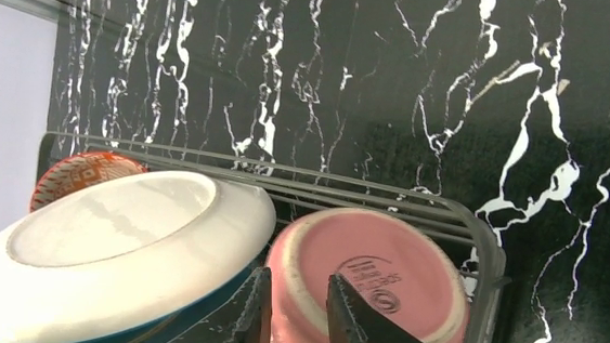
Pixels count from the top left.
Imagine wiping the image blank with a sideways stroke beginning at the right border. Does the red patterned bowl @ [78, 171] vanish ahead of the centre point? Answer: no
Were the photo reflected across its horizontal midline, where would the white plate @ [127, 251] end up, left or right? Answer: left
